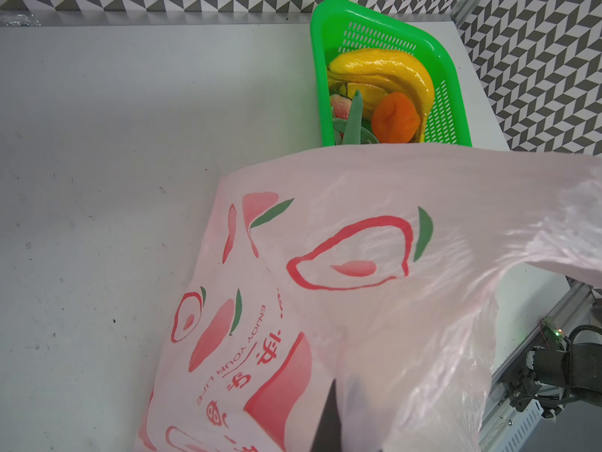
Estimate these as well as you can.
**Question:** Let me know whether the strawberry located at (340, 106) is farther from the camera than 20 cm.
**Answer:** Yes.

**Question:** How far from the camera would you say the spot at (305, 95) is? Answer in cm. Roughly is fine.
**Answer:** 47 cm.

**Question:** does the spot at (46, 133) exceed 20 cm in distance from the camera
**Answer:** Yes.

